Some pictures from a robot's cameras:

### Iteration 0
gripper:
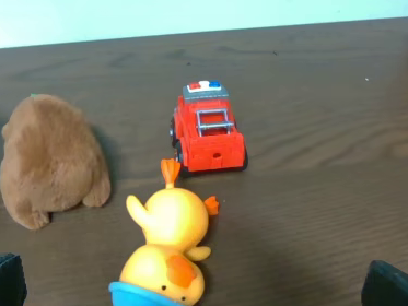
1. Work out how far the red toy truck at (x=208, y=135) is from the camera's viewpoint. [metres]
~0.305 m
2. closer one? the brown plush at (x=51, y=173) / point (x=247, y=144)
the brown plush at (x=51, y=173)

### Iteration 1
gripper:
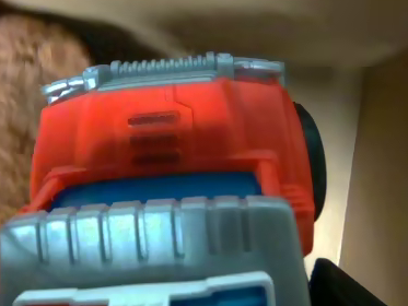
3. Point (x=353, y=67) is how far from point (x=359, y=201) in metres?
~0.061 m
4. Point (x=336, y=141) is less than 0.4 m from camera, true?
yes
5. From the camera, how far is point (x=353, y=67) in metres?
~0.162 m
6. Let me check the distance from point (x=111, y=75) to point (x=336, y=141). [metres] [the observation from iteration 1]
~0.130 m
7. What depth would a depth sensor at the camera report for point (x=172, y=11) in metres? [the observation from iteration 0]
~0.568 m
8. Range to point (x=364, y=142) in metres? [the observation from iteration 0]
~0.383 m
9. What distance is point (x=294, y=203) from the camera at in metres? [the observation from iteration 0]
~0.316 m
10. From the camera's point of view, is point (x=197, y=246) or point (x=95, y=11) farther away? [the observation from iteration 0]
point (x=95, y=11)
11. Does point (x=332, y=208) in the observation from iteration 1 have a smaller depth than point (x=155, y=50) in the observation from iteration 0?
yes
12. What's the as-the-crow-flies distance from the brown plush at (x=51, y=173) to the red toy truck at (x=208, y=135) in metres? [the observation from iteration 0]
~0.130 m
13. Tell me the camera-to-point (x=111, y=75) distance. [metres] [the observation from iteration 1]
~0.077 m
